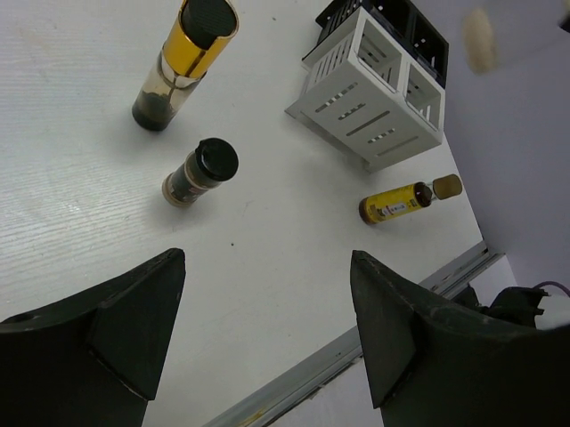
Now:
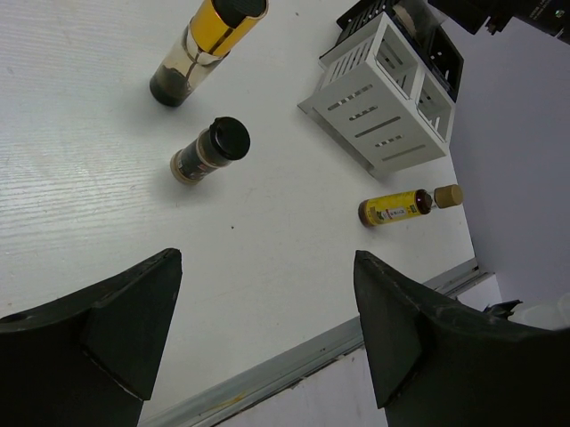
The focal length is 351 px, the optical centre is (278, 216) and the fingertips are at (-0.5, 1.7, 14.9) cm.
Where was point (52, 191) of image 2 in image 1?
[46, 233]
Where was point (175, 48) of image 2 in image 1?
[152, 74]
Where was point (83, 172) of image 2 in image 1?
[75, 209]
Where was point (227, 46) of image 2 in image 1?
[203, 67]
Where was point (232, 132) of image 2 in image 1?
[219, 154]
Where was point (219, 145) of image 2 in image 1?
[206, 168]
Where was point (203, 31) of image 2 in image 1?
[177, 56]
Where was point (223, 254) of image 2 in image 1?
[226, 272]
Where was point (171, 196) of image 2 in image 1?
[166, 221]
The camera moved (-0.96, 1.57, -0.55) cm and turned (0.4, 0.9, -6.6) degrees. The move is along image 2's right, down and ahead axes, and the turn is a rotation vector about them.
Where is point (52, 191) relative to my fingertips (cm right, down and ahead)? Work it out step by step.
In image 1: (46, 233)
Lens distortion: small
Without the rotation = (46, 233) rotated by (-0.4, -0.9, 6.6) degrees = (37, 208)
Shift in y = 208 - 191 = 17 px
Pixels from centre = 208 - 216 = -8 px
Depth = (focal length × move down - pixels from centre × move ahead) / shift = (351 × 1.57 - (-8) × (-0.55)) / 17 = (551.07 - 4.4) / 17 = 546.67 / 17 = 32.2 cm
Right of the camera ≈ -21.0 cm
Down from the camera ≈ -2.3 cm
Offset = (right, down, depth) - fingertips = (-21.0, -2.3, 32.2) - (-0.5, 1.7, 14.9) = (-20.5, -4.0, 17.3) cm
Between the fingers? no
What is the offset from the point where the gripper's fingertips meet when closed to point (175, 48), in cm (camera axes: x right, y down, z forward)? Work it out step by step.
In image 1: (152, 74)
Lens distortion: small
Without the rotation = (152, 74) rotated by (-0.4, -0.9, 6.6) degrees = (163, 62)
Shift in y = 62 - 48 = 14 px
Pixels from centre = 62 - 216 = -154 px
Depth = (focal length × move down - pixels from centre × move ahead) / shift = (351 × 1.57 - (-154) × (-0.55)) / 14 = (551.07 - 84.7) / 14 = 466.37 / 14 = 33.3 cm
Right of the camera ≈ -9.8 cm
Down from the camera ≈ -16.2 cm
Offset = (right, down, depth) - fingertips = (-9.8, -16.2, 33.3) - (-0.5, 1.7, 14.9) = (-9.3, -17.9, 18.4) cm
Between the fingers? no
